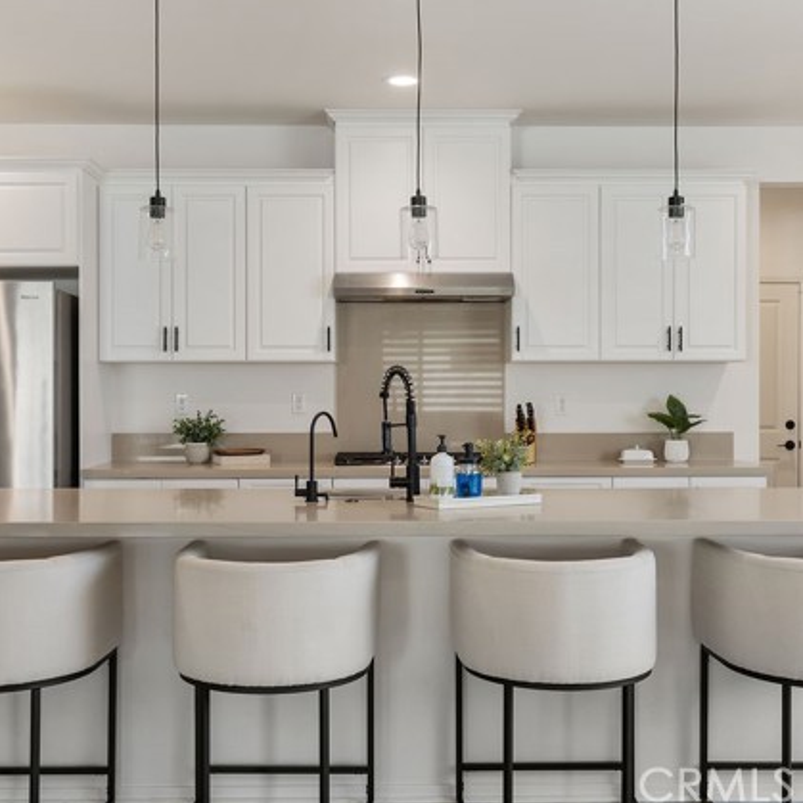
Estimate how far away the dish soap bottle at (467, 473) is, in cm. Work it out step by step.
Opposite edges: (469, 442), (468, 497)
Physical size ~ 18.3 cm
Size in the image = sqrt((469 - 468)**2 + (497 - 442)**2) = 55 px
Focal length ~ 1090 px
Distance = focal length * physical size / size in the image = 1090 * 18.3 / 55 = 362.7 cm
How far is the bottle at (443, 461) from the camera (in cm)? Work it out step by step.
Opposite edges: (442, 434), (442, 495)
Physical size ~ 20.3 cm
Size in the image = 495 - 434 = 61 px
Distance = focal length * physical size / size in the image = 1090 * 20.3 / 61 = 362.7 cm
